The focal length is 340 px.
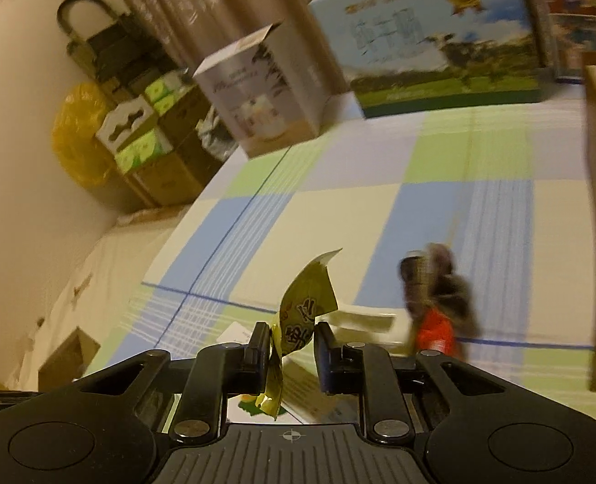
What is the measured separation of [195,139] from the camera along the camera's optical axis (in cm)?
117.9

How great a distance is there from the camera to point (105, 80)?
137.8cm

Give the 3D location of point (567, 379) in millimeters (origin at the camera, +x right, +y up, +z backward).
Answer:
(176, -88, -156)

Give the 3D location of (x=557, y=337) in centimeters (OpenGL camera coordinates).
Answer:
(18.0, -6.4, -17.9)

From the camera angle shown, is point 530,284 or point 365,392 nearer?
point 365,392

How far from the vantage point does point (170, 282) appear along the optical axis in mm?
439

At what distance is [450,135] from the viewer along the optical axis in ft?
1.250

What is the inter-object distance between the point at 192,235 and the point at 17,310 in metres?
1.481

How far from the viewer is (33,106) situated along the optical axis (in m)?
1.208

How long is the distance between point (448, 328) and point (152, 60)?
2.016m

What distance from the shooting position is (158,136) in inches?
40.87

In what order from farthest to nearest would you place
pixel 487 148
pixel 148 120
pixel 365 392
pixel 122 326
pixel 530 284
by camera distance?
pixel 148 120 → pixel 122 326 → pixel 487 148 → pixel 530 284 → pixel 365 392

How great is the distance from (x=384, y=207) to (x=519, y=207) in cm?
14.1

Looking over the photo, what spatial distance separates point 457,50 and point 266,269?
0.363 metres

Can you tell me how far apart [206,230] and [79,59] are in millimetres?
1576

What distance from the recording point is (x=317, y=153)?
1.622 ft

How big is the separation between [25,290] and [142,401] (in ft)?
5.909

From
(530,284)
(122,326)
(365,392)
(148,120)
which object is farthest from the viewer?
(148,120)

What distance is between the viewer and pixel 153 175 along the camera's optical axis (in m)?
1.206

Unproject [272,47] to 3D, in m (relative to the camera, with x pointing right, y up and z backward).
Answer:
(-0.034, 0.277, -0.429)

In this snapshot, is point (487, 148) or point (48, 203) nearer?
point (487, 148)

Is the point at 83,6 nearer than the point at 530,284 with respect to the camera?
No

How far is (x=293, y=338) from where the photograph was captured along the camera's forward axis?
0.123 metres
